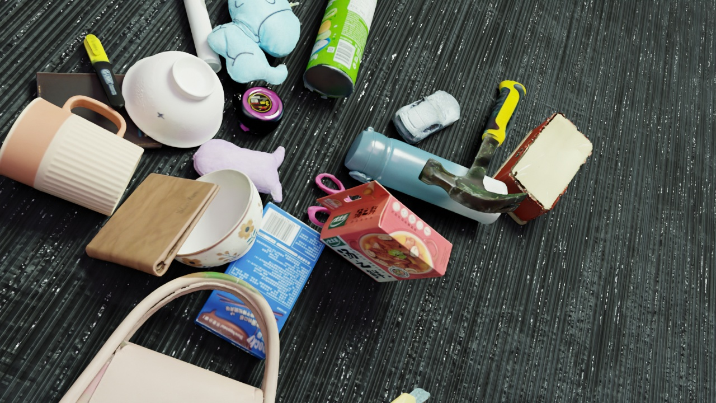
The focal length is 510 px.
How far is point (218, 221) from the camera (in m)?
0.520
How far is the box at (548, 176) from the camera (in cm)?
76.5
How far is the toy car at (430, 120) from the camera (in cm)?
74.4
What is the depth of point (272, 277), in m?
0.564
